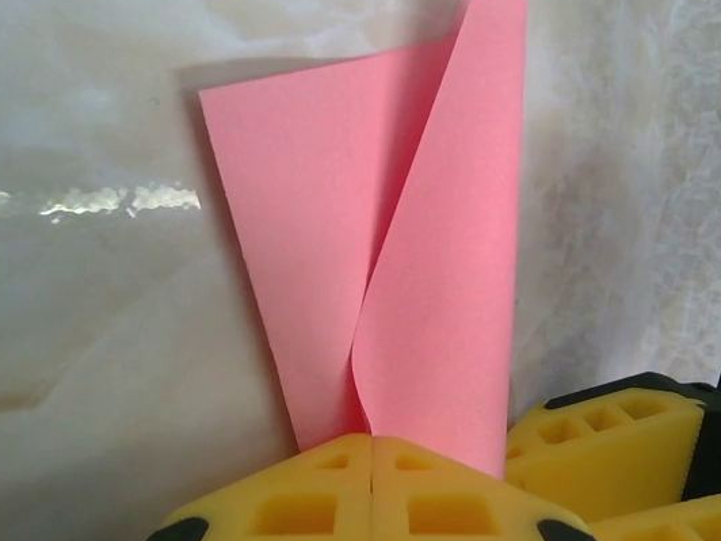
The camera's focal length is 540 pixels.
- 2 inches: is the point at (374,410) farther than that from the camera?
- Yes
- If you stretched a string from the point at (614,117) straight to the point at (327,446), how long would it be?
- About 6.1 inches
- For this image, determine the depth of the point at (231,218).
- About 3.0 inches
